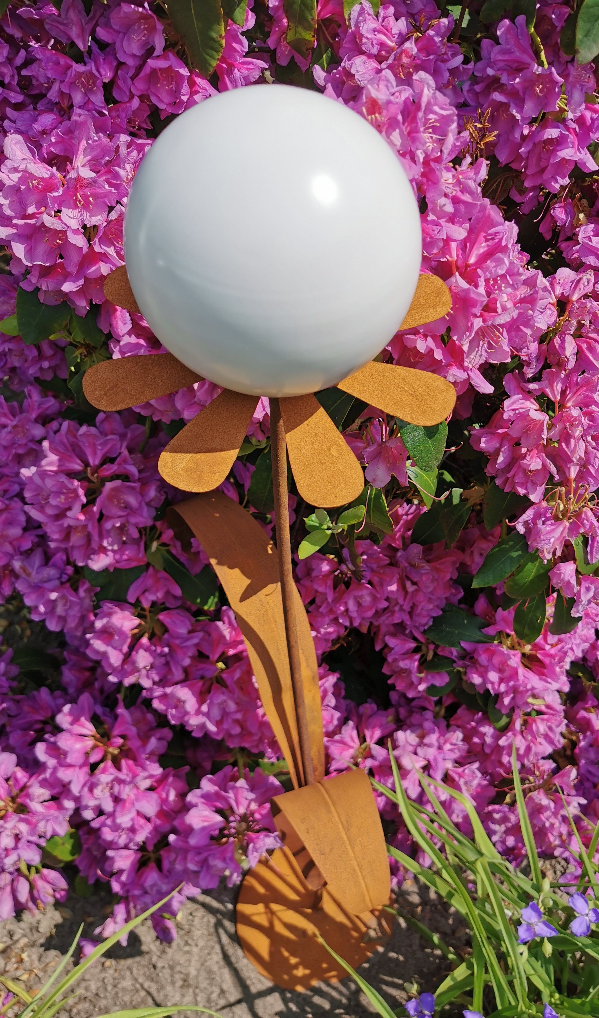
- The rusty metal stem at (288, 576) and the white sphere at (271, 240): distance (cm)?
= 33.1
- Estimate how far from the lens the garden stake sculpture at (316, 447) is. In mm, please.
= 698
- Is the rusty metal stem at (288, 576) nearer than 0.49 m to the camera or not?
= no
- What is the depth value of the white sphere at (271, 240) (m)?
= 0.572
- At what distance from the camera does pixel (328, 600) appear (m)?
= 1.054
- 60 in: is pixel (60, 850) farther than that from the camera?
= no
